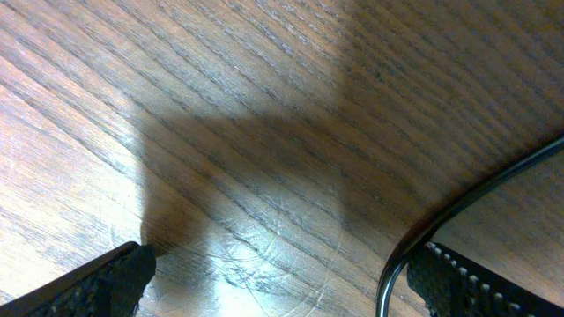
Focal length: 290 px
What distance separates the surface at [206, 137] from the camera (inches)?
Somewhere near 3.4 in.
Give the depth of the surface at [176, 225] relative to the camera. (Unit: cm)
Around 9.5 cm.
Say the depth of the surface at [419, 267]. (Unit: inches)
The surface at [419, 267] sits about 3.4 in away.
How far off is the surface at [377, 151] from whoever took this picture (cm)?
I'd estimate 8.5 cm.
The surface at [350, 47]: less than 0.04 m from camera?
No
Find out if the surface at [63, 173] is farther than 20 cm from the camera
No
